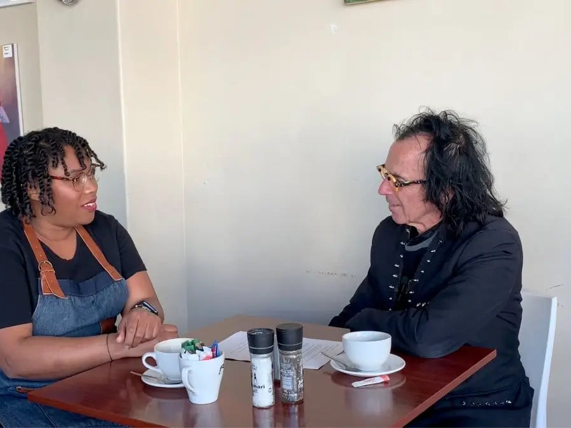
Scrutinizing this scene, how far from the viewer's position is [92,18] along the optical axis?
8.67 feet

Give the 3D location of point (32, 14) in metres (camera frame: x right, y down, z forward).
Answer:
(-1.24, -0.98, 3.13)

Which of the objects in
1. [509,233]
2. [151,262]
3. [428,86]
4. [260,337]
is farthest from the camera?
[151,262]

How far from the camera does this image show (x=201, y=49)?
2.88m

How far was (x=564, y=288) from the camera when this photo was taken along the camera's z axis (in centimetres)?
226

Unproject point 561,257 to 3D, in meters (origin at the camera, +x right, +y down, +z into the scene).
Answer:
(0.93, 0.15, 2.25)

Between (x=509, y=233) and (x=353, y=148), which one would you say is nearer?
(x=509, y=233)

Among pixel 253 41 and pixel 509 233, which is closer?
pixel 509 233

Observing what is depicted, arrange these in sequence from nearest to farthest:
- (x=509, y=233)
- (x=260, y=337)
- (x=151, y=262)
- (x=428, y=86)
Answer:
(x=260, y=337) < (x=509, y=233) < (x=428, y=86) < (x=151, y=262)

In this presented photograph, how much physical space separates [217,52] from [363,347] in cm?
181

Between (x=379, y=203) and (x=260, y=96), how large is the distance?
69cm

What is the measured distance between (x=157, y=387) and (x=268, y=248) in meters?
1.47

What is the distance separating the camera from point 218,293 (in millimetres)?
2973

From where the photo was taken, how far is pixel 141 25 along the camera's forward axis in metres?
2.70

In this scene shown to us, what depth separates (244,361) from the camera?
1.57 meters

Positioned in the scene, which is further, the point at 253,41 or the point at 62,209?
the point at 253,41

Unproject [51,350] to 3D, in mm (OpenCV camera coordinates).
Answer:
(-595, 346, 1630)

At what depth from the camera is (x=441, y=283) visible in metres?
1.80

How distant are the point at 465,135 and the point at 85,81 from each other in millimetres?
1597

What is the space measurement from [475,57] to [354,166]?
59 cm

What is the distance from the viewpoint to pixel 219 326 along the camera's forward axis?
1932 millimetres

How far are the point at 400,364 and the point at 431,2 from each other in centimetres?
145

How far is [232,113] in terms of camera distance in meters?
2.83
